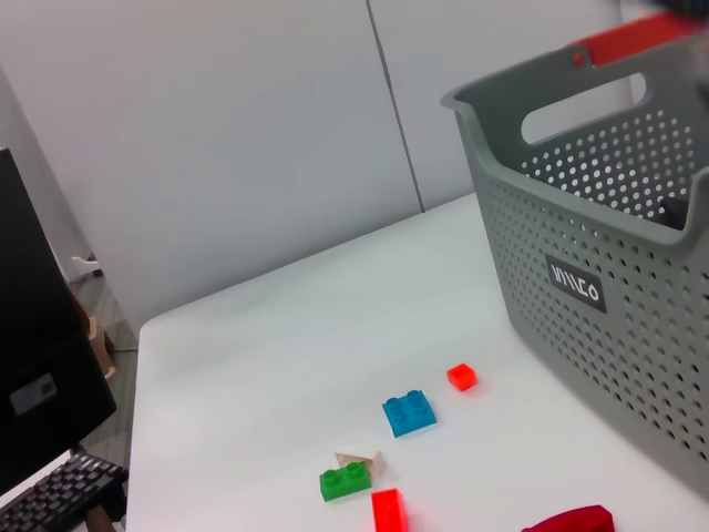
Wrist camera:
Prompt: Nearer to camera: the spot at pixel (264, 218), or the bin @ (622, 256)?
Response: bin @ (622, 256)

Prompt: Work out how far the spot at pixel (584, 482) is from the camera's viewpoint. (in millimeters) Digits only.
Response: 389

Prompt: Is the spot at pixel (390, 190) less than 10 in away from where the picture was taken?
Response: no

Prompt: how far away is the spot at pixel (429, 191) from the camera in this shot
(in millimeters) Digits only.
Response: 881

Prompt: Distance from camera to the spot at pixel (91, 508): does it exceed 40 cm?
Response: yes

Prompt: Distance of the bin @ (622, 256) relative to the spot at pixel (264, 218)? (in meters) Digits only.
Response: 0.575

